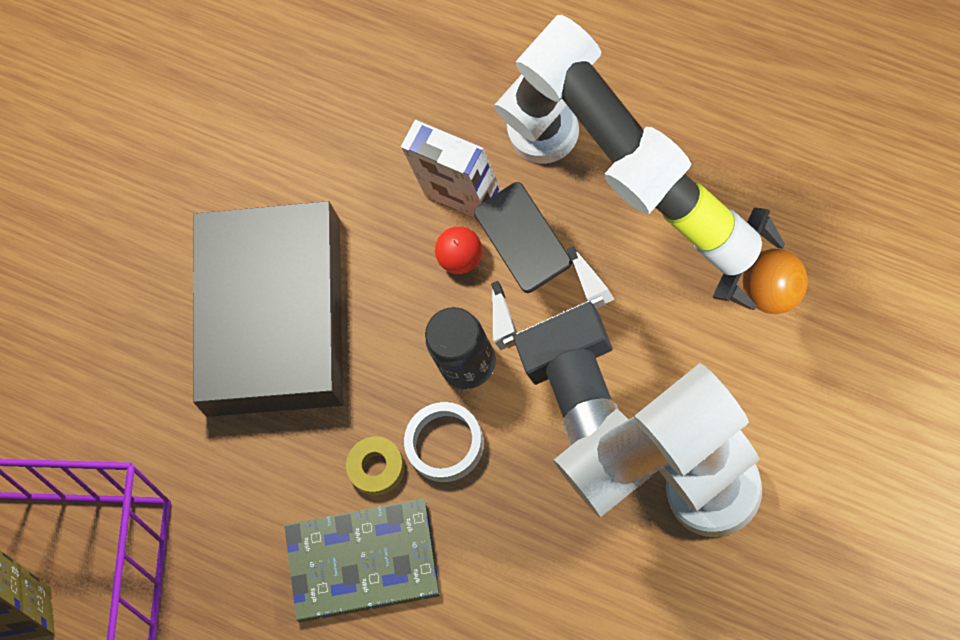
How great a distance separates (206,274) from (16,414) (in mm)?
315

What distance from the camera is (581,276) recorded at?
10.923ft

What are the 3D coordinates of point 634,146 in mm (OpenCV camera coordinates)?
(178, -200, 3139)

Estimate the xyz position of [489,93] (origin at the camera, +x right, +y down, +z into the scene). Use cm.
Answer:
(1.2, -29.7, 358.0)

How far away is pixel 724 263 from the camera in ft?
10.666

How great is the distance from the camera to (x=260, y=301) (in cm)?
346.7

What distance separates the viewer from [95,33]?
3704mm

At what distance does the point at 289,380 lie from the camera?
11.239 ft

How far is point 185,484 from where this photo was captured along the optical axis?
3.474 meters

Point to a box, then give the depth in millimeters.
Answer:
(449, 168), 3370 millimeters

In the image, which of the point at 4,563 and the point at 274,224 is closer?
the point at 4,563

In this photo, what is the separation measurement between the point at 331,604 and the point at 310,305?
14.95 inches

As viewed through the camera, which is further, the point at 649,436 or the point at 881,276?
the point at 881,276

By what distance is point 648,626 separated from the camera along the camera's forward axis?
10.884ft

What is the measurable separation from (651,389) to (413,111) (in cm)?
50.3

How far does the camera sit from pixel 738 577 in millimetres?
3319

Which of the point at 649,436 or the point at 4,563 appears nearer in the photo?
the point at 649,436

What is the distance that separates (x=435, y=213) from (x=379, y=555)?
1.514 feet
